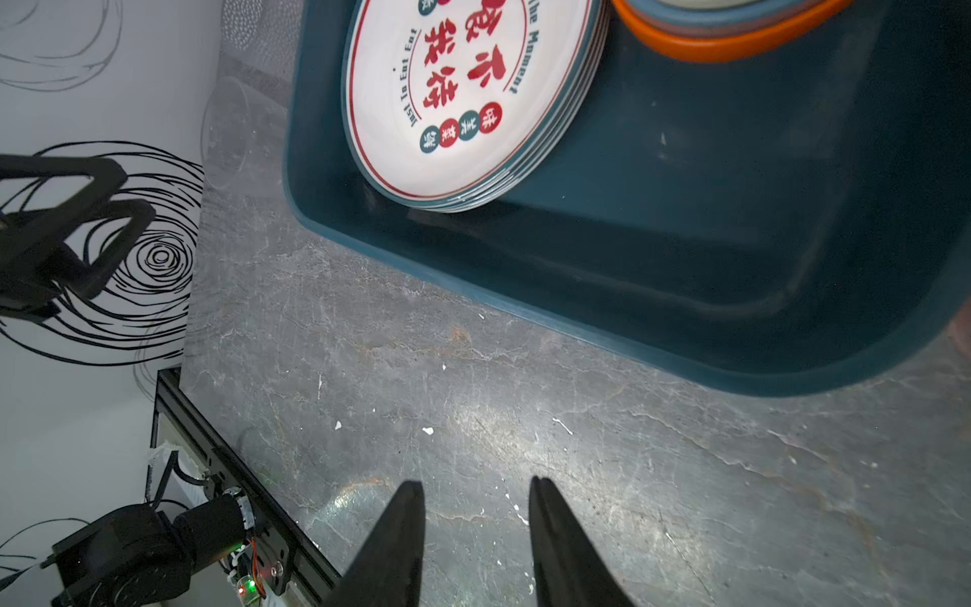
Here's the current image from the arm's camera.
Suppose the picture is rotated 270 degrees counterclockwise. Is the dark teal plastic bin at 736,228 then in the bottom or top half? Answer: bottom
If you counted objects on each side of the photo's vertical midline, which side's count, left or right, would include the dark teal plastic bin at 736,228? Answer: right
